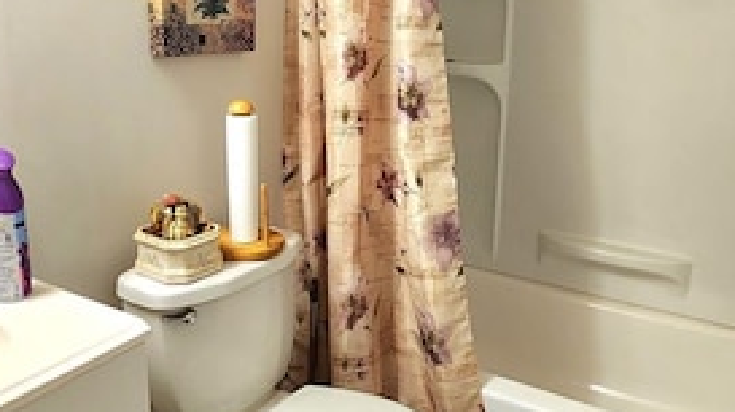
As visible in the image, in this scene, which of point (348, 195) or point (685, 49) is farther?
point (685, 49)

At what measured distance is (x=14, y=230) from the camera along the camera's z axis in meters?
1.14

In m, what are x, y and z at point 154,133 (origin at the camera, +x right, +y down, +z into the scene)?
(-0.48, -0.17, 1.53)

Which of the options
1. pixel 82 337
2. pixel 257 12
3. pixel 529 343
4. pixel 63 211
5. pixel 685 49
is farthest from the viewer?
pixel 529 343

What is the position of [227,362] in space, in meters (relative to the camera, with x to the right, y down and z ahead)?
(-0.29, 0.32, 1.44)

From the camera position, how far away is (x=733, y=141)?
2.10m

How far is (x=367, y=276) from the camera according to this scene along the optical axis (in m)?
1.84

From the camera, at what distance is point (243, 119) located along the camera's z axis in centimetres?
142

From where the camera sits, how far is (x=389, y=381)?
2008 millimetres

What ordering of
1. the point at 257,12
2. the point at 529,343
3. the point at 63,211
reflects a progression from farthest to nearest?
1. the point at 529,343
2. the point at 257,12
3. the point at 63,211

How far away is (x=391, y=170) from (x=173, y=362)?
0.73 meters

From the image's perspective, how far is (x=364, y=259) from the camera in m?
1.82

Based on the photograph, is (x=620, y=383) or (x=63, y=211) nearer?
(x=63, y=211)

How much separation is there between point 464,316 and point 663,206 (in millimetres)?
896

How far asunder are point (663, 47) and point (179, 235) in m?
1.59

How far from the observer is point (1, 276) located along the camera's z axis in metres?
1.14

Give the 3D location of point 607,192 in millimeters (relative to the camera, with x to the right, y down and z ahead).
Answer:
(796, -53, 2326)

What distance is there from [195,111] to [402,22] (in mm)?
540

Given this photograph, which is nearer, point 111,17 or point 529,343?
point 111,17

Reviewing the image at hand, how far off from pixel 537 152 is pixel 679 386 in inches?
34.2

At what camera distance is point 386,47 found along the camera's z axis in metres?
1.70

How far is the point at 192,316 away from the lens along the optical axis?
1.37 m

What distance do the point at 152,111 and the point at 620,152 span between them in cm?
151
